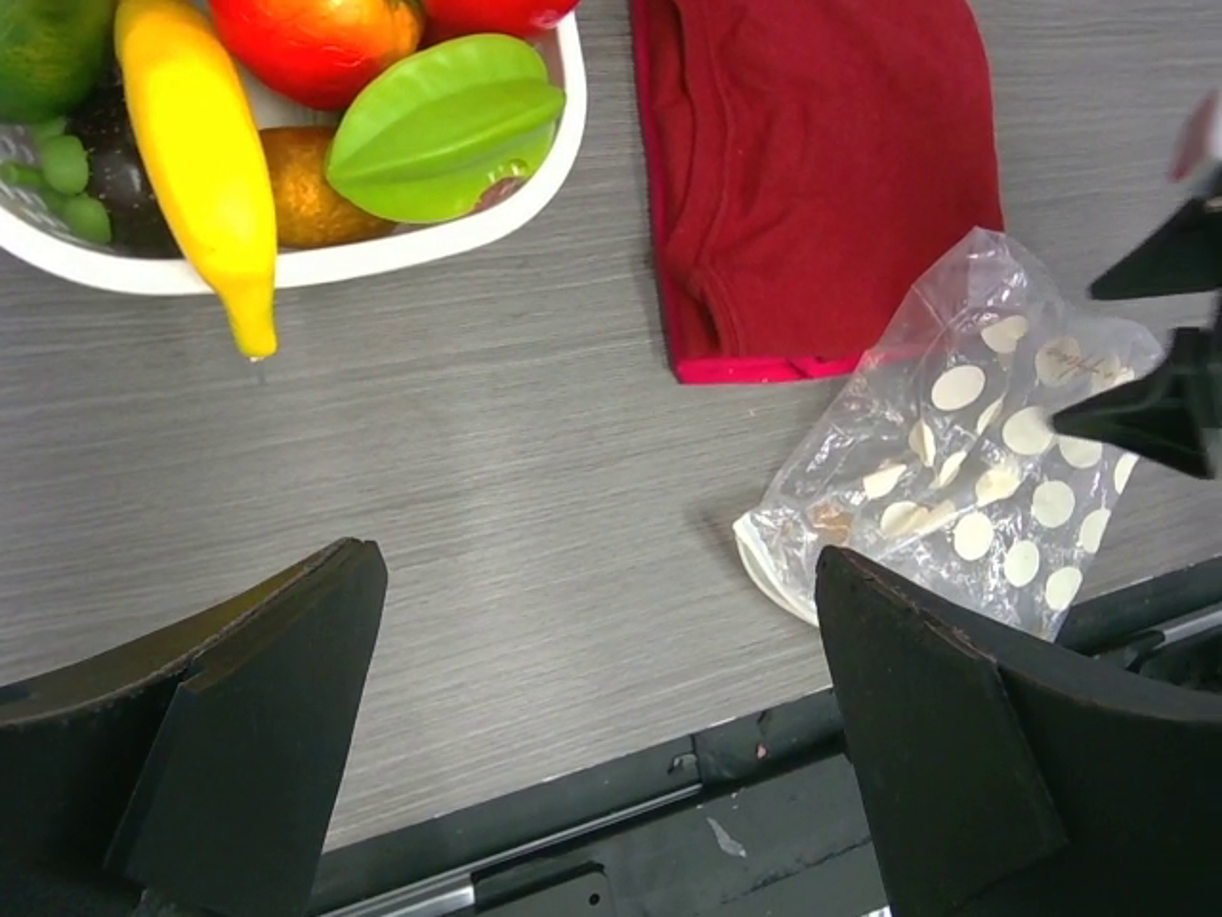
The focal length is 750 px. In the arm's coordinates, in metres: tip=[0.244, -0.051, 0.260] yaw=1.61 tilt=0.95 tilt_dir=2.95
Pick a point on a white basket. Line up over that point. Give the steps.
White basket: pixel (35, 237)
Going straight down, the gripper lands at: (451, 514)
Offset right in the picture ≈ -0.150 m
Offset up in the picture ≈ 0.097 m
Picture right, in the arm's axes = (cos(yaw), sin(yaw)) = (cos(1.61), sin(1.61)) = (-0.039, 0.999)
Picture up, in the arm's axes = (-sin(yaw), cos(yaw)) = (-0.999, -0.039)
Move = offset right * picture right + offset up * picture up = -0.150 * (-0.039, 0.999) + 0.097 * (-0.999, -0.039) = (-0.091, -0.154) m
Target = tip + move = (0.244, -0.051) + (-0.091, -0.154) = (0.153, -0.205) m
Distance to move = sqrt((-0.091)^2 + (-0.154)^2) = 0.179 m
Lined up before the move (within 0.02 m)? 0.179 >= 0.02, so no
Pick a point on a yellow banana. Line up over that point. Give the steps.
Yellow banana: pixel (193, 123)
Going straight down, the gripper lands at: (451, 514)
Offset right in the picture ≈ -0.098 m
Offset up in the picture ≈ 0.130 m
Picture right, in the arm's axes = (cos(yaw), sin(yaw)) = (cos(1.61), sin(1.61)) = (-0.039, 0.999)
Picture up, in the arm's axes = (-sin(yaw), cos(yaw)) = (-0.999, -0.039)
Move = offset right * picture right + offset up * picture up = -0.098 * (-0.039, 0.999) + 0.130 * (-0.999, -0.039) = (-0.126, -0.103) m
Target = tip + move = (0.244, -0.051) + (-0.126, -0.103) = (0.118, -0.154) m
Distance to move = sqrt((-0.126)^2 + (-0.103)^2) = 0.163 m
Lined up before the move (within 0.02 m)? 0.163 >= 0.02, so no
